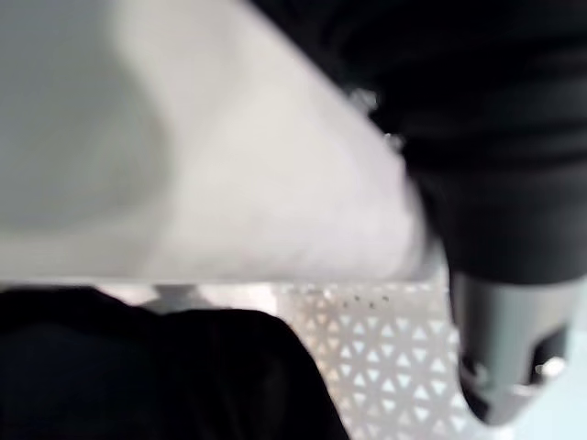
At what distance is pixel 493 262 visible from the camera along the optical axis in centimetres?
6.2

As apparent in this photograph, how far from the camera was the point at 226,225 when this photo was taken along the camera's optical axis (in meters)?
0.050

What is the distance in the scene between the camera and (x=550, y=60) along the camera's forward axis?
1.62 inches

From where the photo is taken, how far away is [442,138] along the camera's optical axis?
0.181 ft

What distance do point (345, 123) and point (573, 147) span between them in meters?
0.040

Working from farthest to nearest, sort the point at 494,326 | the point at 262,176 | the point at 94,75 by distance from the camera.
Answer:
the point at 494,326
the point at 262,176
the point at 94,75

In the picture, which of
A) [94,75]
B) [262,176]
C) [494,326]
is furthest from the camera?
[494,326]

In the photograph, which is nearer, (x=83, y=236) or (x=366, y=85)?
(x=83, y=236)

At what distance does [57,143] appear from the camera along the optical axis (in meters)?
0.033

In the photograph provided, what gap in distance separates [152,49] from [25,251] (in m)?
0.032

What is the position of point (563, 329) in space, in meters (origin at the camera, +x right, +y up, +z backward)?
(0.068, -0.027, -0.071)

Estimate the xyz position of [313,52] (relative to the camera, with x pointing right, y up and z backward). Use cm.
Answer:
(0.3, 3.9, -6.1)

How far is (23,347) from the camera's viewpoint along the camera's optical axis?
66mm

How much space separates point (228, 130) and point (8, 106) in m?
0.025

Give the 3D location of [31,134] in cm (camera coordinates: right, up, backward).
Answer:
(-3.1, 1.1, -3.1)

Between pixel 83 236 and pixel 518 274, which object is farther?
pixel 518 274

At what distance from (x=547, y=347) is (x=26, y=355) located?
13.5cm

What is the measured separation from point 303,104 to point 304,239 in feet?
0.092

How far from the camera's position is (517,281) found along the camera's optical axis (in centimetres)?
6.2

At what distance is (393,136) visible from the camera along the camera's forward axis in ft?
0.214

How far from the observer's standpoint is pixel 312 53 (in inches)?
2.43

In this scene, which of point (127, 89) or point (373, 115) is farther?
point (373, 115)
